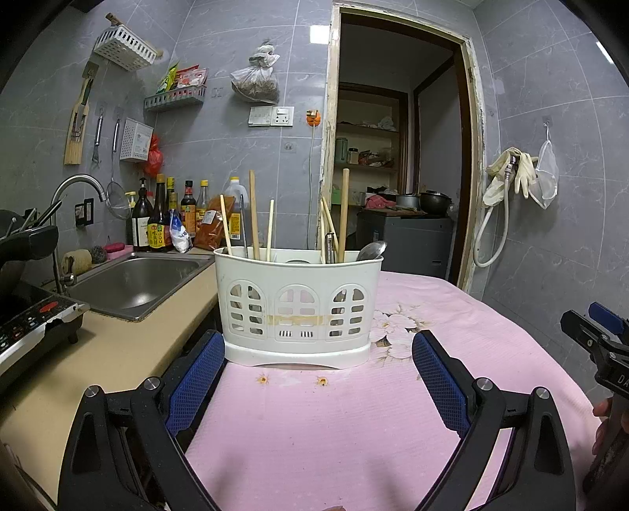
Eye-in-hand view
<question>point <422, 87> further than 3.1 m from cam
Reply YES or NO.</question>
<answer>NO</answer>
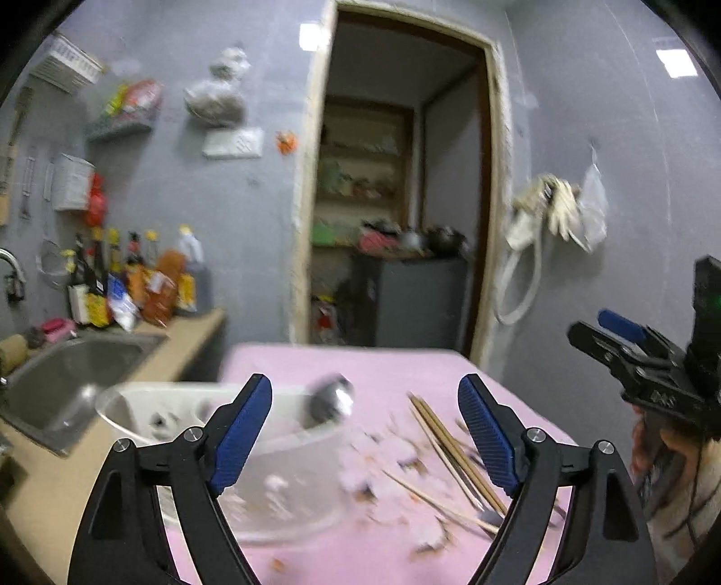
<question>point <228, 254> further than 0.5 m from cam
Reply YES or NO.</question>
<answer>YES</answer>
